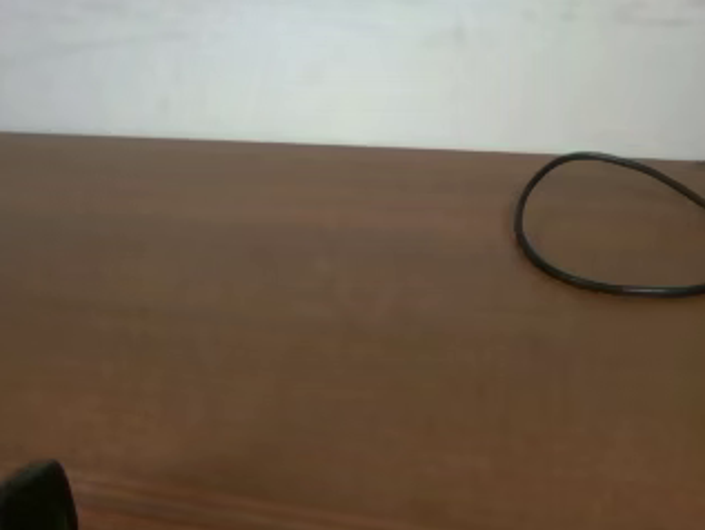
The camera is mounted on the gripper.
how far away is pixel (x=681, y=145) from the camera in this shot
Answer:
57.0cm
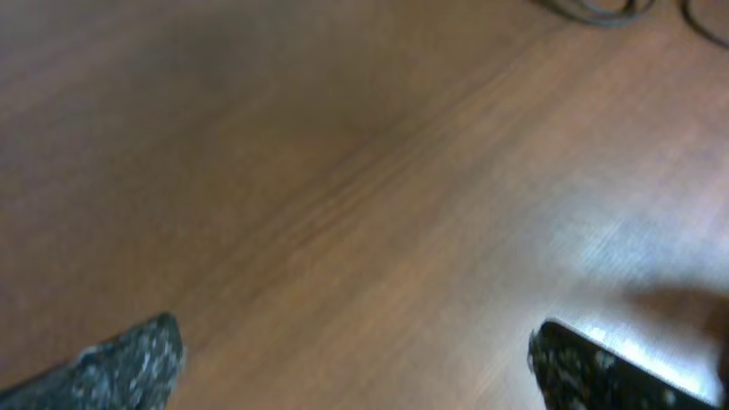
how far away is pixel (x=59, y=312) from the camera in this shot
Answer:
26.7cm
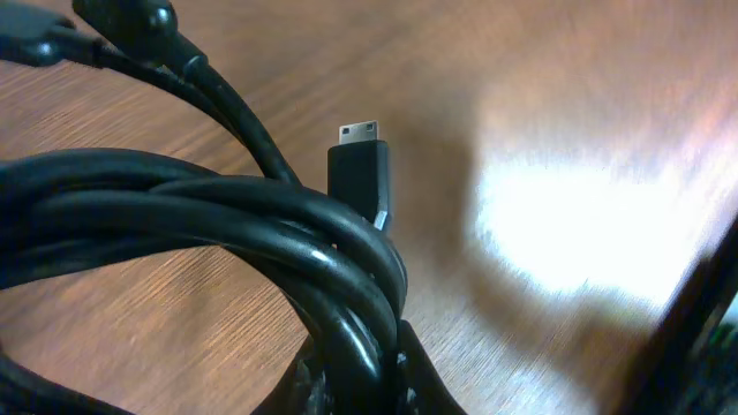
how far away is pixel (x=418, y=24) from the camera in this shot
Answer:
27.6cm
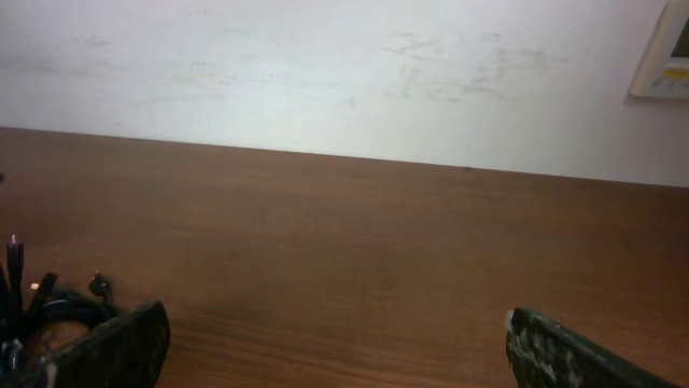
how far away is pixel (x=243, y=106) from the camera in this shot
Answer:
62.0cm
